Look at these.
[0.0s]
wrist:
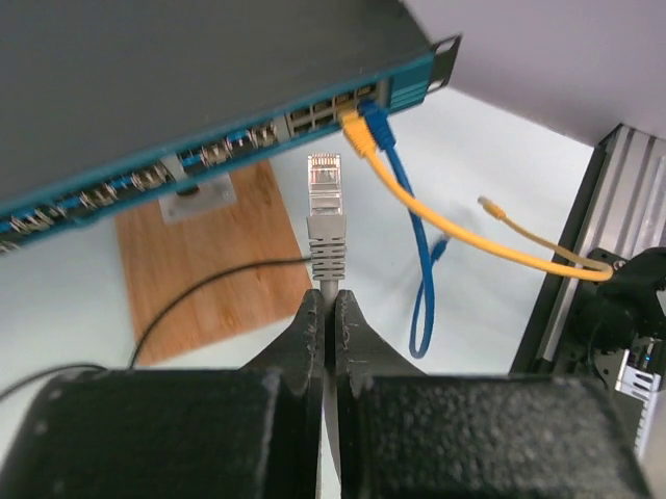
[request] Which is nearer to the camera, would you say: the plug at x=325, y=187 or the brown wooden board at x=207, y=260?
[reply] plug
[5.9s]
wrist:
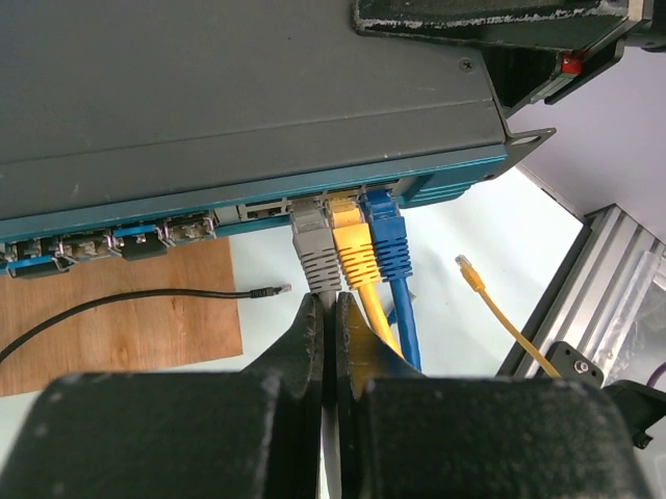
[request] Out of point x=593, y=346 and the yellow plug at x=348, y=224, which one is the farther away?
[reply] point x=593, y=346
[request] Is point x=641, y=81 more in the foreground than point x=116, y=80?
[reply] no
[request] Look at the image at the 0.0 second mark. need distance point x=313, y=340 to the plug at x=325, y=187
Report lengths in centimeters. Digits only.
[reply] 5.2
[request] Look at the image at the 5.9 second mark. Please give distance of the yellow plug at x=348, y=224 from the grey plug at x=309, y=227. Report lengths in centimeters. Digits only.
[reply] 1.6
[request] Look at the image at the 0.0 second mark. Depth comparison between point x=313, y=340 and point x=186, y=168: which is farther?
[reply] point x=186, y=168
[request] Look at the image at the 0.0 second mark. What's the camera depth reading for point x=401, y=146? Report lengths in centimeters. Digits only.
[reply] 58.8
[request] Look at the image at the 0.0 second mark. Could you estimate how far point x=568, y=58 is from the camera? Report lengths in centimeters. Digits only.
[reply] 55.6
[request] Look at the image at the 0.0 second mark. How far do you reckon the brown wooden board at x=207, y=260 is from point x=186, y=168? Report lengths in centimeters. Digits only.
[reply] 29.7
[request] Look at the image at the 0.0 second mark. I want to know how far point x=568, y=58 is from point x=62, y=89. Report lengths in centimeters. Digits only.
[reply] 60.4
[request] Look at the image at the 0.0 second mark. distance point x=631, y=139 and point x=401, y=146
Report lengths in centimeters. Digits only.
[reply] 34.0
